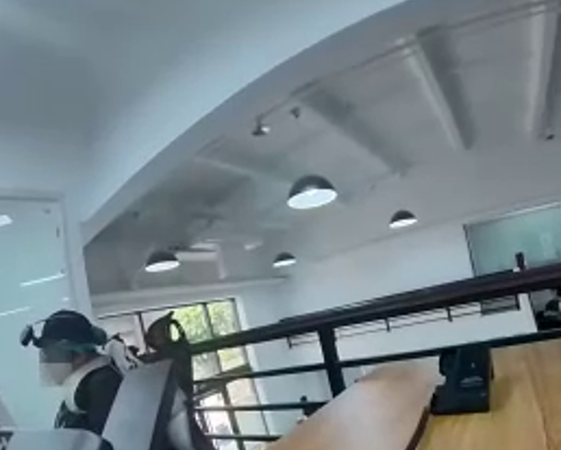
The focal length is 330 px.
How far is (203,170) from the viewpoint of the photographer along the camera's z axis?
499.6 centimetres

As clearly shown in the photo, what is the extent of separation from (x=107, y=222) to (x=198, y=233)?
11.217 feet

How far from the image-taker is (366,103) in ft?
14.041

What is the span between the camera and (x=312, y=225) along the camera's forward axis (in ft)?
23.601

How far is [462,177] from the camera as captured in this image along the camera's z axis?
5548 mm

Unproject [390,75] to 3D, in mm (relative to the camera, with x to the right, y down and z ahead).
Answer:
(1191, -1817, 3753)

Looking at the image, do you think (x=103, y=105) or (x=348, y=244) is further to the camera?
(x=348, y=244)

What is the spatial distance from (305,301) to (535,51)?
6155 millimetres

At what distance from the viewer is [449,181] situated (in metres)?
5.687

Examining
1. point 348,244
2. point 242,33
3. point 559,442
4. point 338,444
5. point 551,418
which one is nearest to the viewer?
point 559,442

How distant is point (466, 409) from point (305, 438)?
0.337 m

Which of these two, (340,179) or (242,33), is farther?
(340,179)

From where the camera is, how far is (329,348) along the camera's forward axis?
1.308 metres

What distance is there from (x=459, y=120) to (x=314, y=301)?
463.7cm

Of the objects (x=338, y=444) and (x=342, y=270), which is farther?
(x=342, y=270)

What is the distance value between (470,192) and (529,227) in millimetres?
1423

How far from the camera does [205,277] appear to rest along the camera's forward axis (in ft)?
20.886

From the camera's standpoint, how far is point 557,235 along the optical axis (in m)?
4.869

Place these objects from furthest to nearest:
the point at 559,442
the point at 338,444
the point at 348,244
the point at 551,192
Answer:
1. the point at 348,244
2. the point at 551,192
3. the point at 338,444
4. the point at 559,442

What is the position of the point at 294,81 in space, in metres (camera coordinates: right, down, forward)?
(0.049, -0.709, 1.663)

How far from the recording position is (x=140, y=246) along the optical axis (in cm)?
578.1

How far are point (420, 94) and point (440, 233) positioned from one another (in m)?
2.918

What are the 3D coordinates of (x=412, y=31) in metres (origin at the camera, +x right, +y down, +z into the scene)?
(0.523, -0.888, 1.358)
